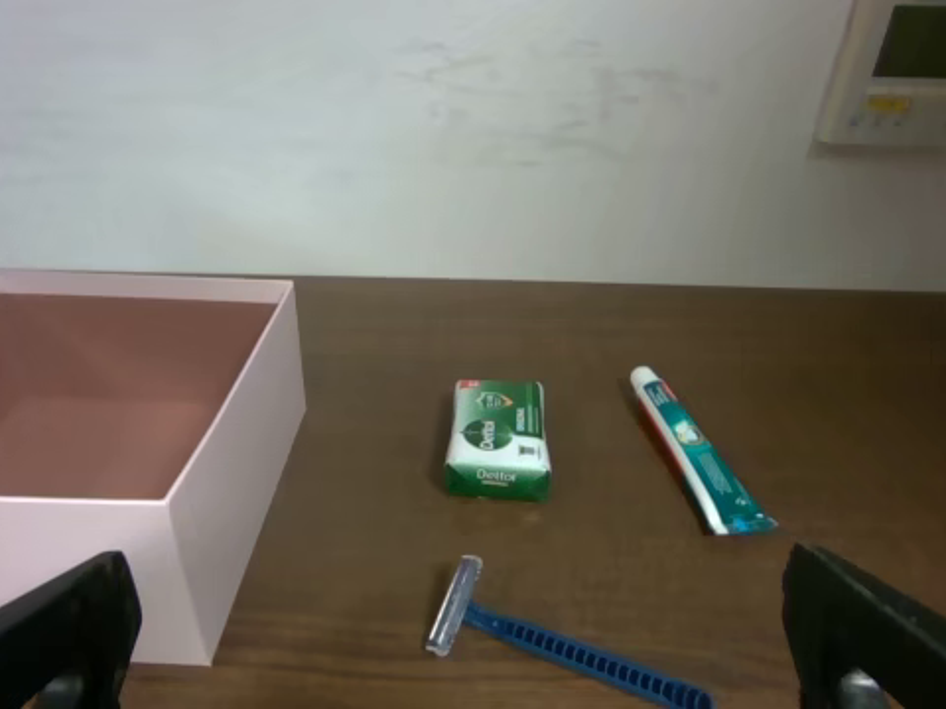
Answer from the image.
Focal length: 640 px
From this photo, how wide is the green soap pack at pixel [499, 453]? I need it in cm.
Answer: 5.3 cm, roughly.
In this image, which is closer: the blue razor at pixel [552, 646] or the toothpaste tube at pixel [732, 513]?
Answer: It looks like the blue razor is nearer.
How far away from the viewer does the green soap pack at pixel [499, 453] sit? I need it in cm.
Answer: Estimated at 34.8 cm.
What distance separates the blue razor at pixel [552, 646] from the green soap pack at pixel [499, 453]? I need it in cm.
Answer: They're about 10.6 cm apart.
